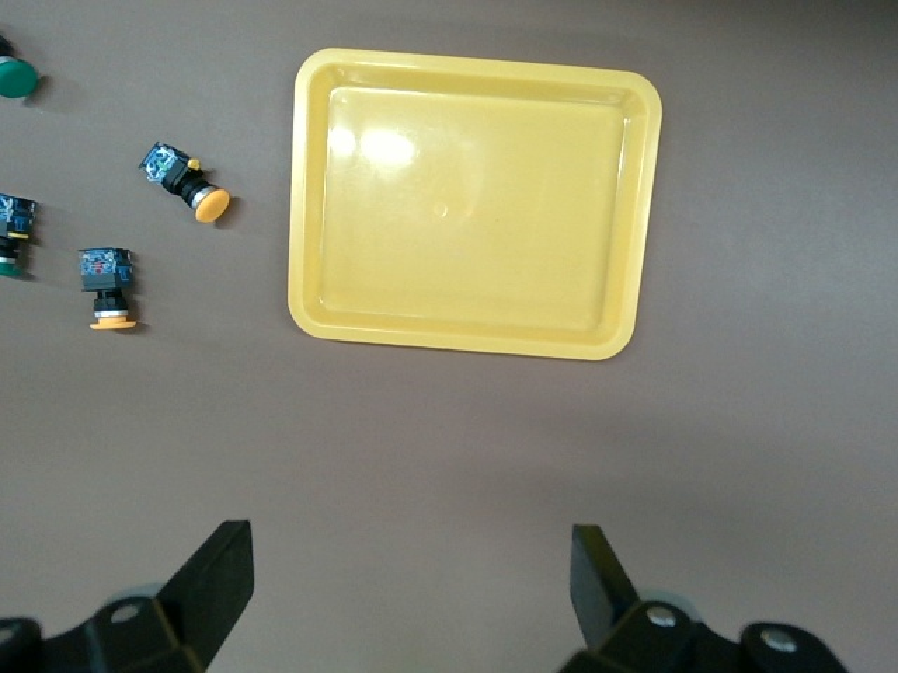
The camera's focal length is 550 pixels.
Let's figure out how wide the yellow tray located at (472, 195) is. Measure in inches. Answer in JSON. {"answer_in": 13.2}
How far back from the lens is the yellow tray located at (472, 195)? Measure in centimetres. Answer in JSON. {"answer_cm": 53.1}
